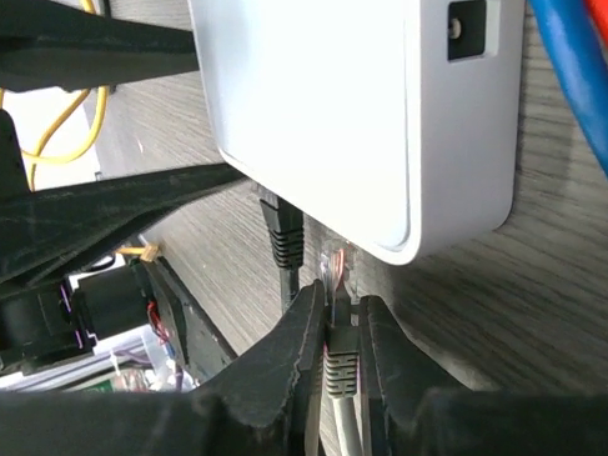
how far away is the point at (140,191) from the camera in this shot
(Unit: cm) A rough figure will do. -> 15 cm
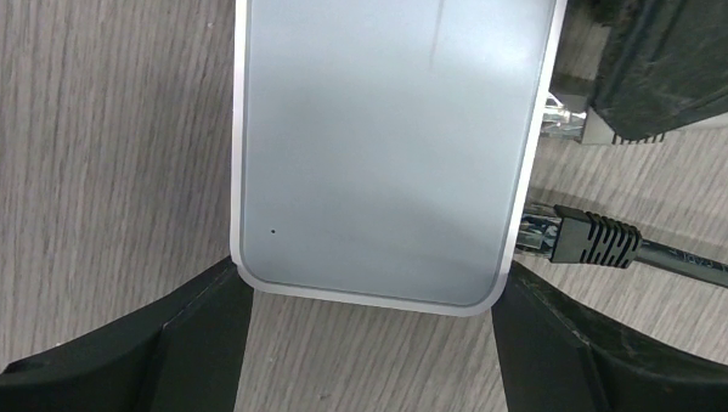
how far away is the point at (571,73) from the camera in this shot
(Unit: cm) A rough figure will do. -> 14 cm
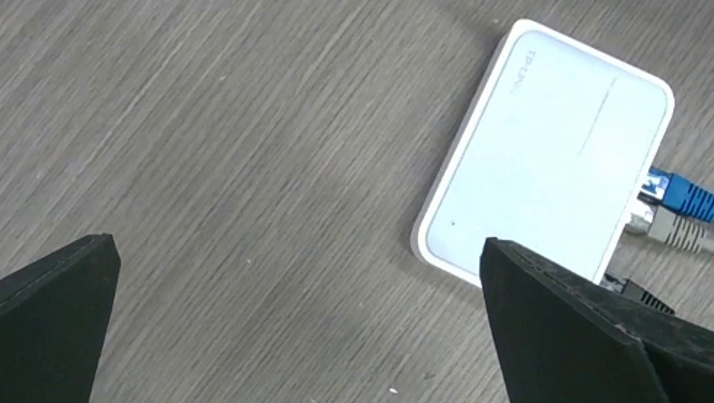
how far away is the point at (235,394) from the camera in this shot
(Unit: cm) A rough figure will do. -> 25 cm
